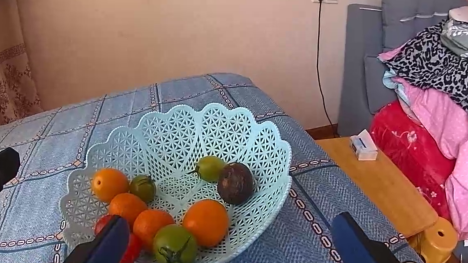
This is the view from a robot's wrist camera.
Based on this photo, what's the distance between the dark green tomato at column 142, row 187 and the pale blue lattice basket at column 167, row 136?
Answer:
~84 millimetres
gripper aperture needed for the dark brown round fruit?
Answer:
~36 millimetres
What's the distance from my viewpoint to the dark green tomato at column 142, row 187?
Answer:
~241 millimetres
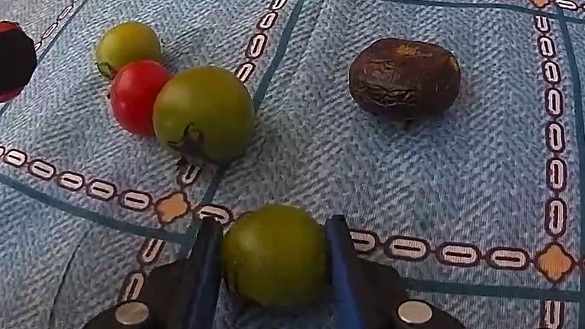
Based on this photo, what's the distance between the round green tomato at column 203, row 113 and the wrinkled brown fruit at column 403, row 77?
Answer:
~64 millimetres
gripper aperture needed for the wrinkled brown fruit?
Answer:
~38 millimetres
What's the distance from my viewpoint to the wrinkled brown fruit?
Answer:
~135 millimetres
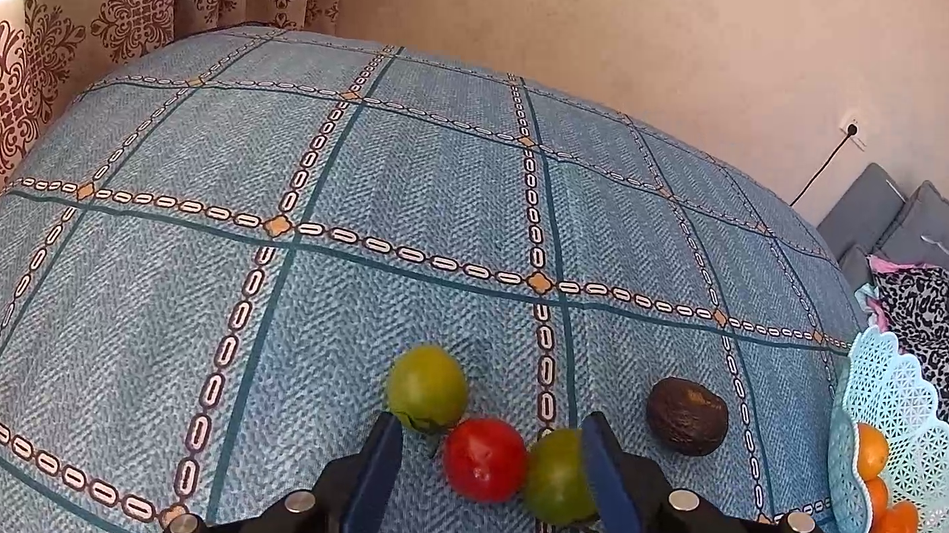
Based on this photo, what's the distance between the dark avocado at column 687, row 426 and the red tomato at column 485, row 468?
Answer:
~90 millimetres
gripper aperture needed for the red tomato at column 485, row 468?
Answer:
~27 millimetres
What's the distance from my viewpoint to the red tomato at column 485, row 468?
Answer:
~123 millimetres
